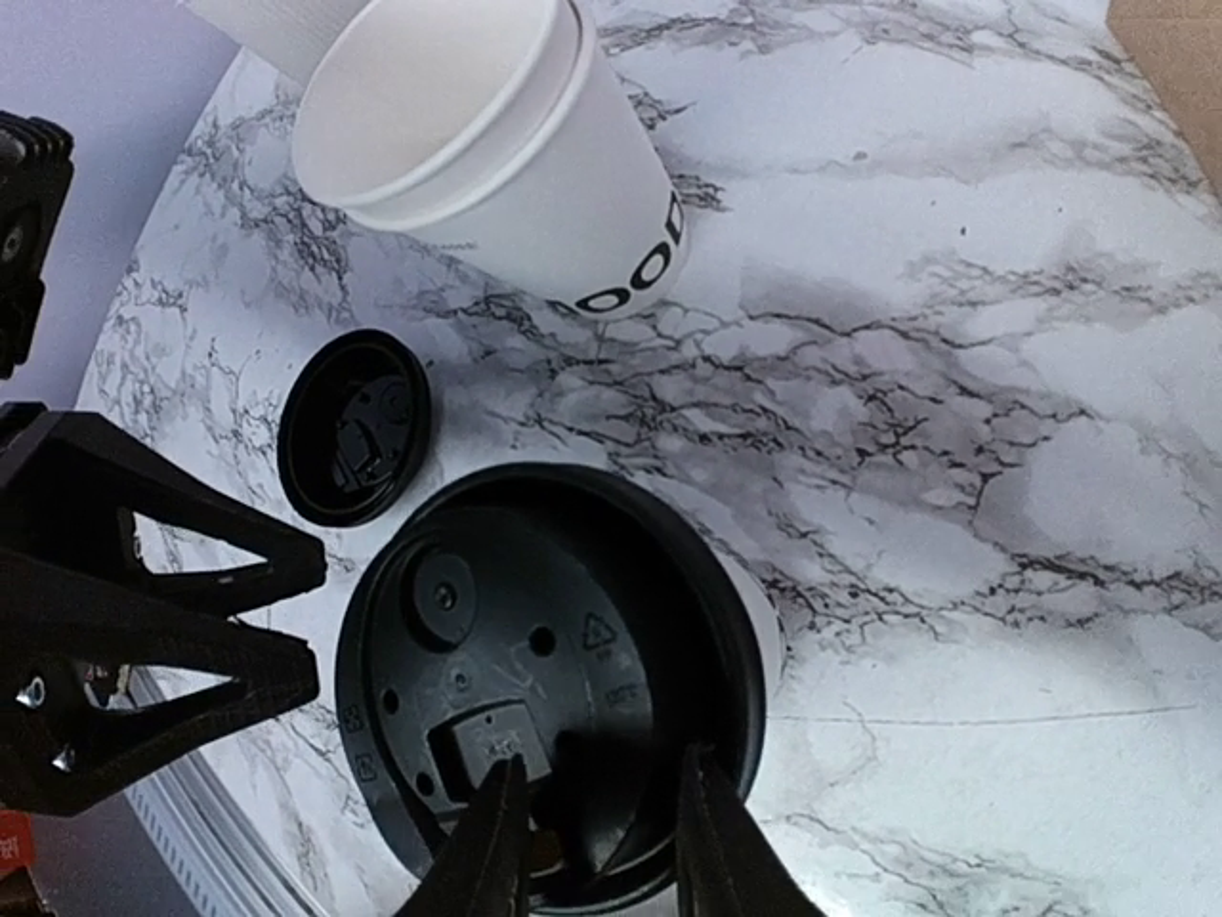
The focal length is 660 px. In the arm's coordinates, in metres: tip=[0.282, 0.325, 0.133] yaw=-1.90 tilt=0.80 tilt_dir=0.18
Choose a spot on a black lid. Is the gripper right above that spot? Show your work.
Black lid: at (358, 409)
Going straight down, the gripper lands at: (613, 780)
Error right in the picture ≈ -0.186 m
Error up in the picture ≈ 0.117 m
Picture right, in the arm's axes = (cos(yaw), sin(yaw)) = (cos(-1.90), sin(-1.90)) = (-0.323, -0.946)
Picture up, in the arm's axes = (-sin(yaw), cos(yaw)) = (0.946, -0.323)
Move = error right * picture right + error up * picture up = -0.186 * (-0.323, -0.946) + 0.117 * (0.946, -0.323) = (0.171, 0.138) m
Target = tip + move = (0.282, 0.325) + (0.171, 0.138) = (0.453, 0.463) m
Length of the move = sqrt(0.171^2 + 0.138^2) = 0.220 m
Lined up (within 0.02 m)? 0.220 >= 0.02, so no
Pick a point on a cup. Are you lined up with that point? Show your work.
Cup: at (464, 153)
Going straight down, the gripper lands at: (613, 780)
Error right in the picture ≈ -0.029 m
Error up in the picture ≈ 0.121 m
Picture right, in the arm's axes = (cos(yaw), sin(yaw)) = (cos(-1.90), sin(-1.90)) = (-0.323, -0.946)
Picture up, in the arm's axes = (-sin(yaw), cos(yaw)) = (0.946, -0.323)
Move = error right * picture right + error up * picture up = -0.029 * (-0.323, -0.946) + 0.121 * (0.946, -0.323) = (0.124, -0.012) m
Target = tip + move = (0.282, 0.325) + (0.124, -0.012) = (0.406, 0.313) m
Length of the move = sqrt(0.124^2 + (-0.012)^2) = 0.125 m
Lined up (within 0.02 m)? 0.125 >= 0.02, so no
